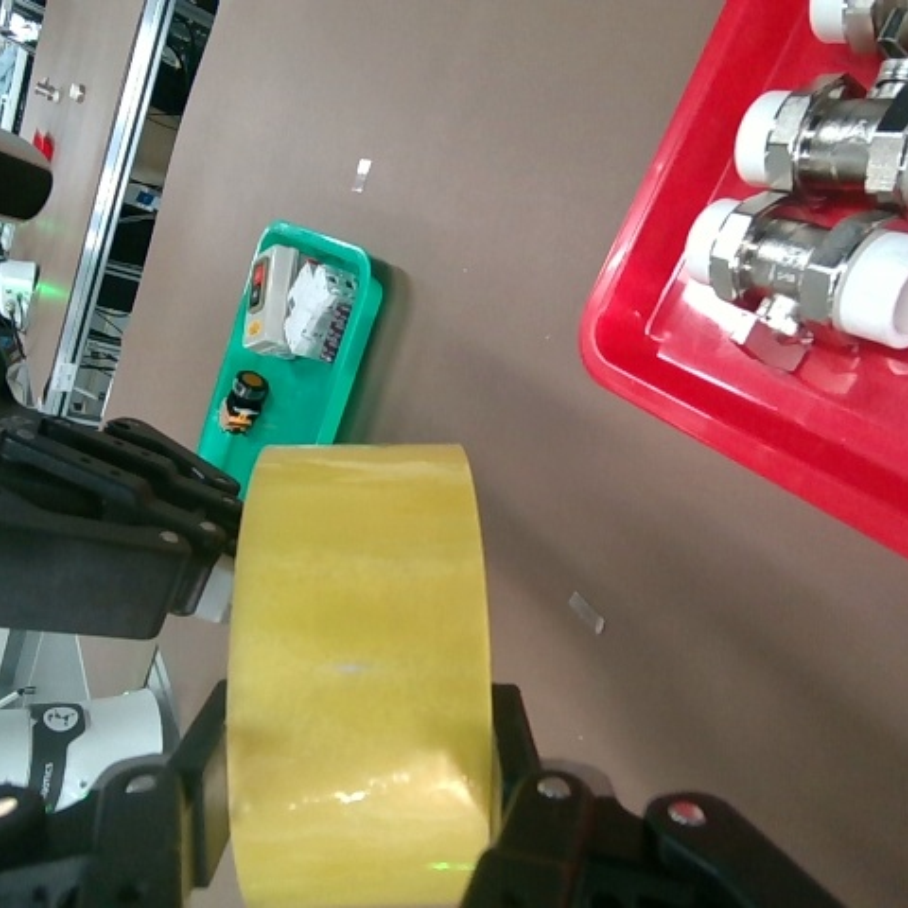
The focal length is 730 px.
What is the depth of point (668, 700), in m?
0.36
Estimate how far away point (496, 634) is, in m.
0.47
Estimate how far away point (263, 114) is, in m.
0.94
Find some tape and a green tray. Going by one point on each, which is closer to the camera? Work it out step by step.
Tape: pixel (360, 680), depth: about 12.7 cm
Green tray: pixel (309, 388), depth: about 70.8 cm
Compare the depths: 12.7 < 70.8
Answer: tape
